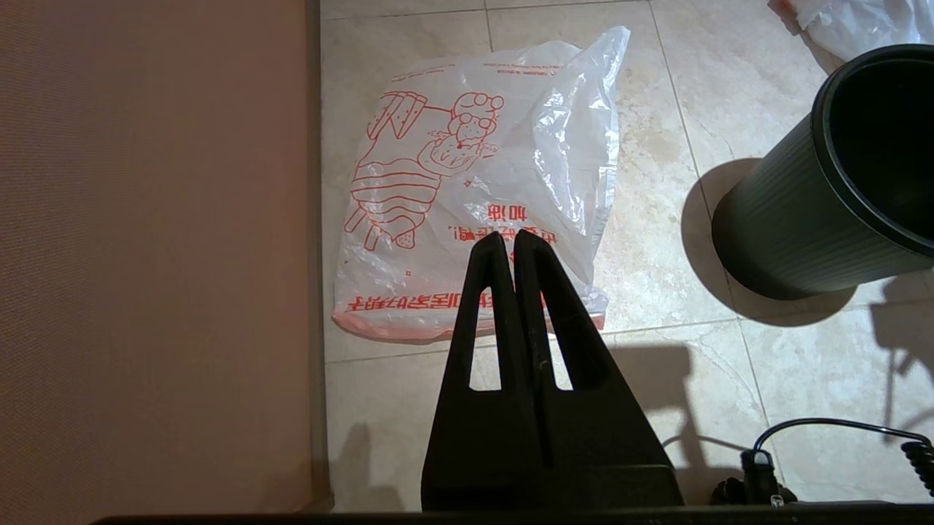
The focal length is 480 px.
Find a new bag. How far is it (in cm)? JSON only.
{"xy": [474, 189], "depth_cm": 61.6}
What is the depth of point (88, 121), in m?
0.272
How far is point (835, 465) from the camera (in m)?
0.654
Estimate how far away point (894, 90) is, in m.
0.568
